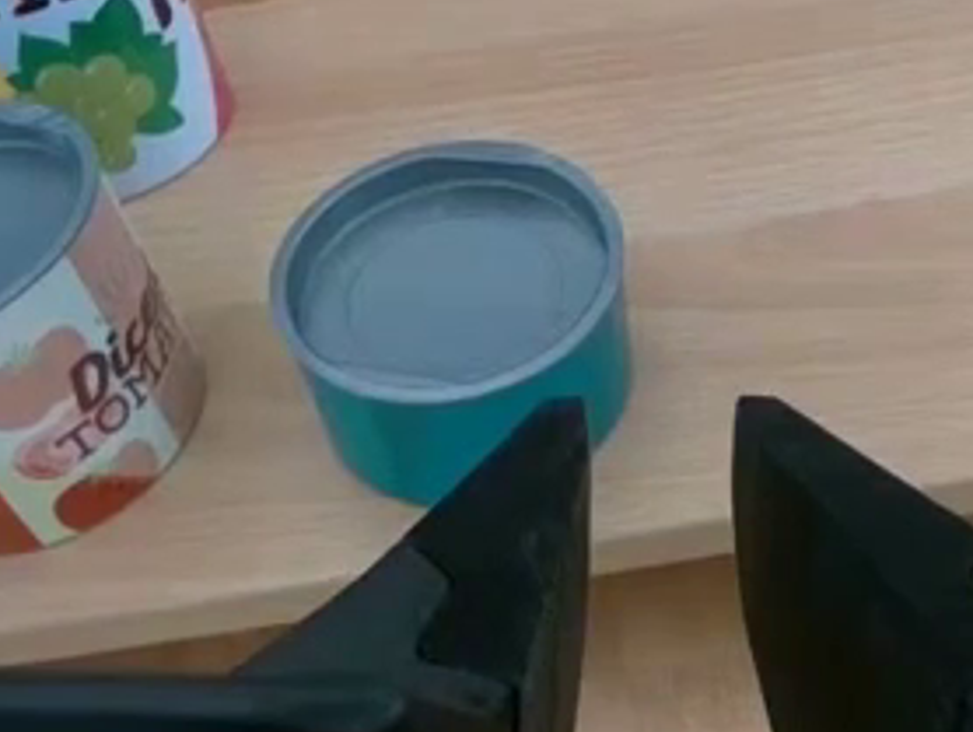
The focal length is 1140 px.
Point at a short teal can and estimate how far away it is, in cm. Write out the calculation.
Pixel: (453, 320)
Edge pixels: (304, 372), (624, 249)
Span in the image = sqrt((624 - 304)^2 + (372 - 249)^2) = 343 px
Real span: about 5.9 cm
Distance = focal length * real span / span in the image = 1140 * 5.9 / 343 = 19.6 cm
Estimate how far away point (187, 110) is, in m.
0.276
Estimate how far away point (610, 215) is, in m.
0.210
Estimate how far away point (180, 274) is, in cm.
25.8
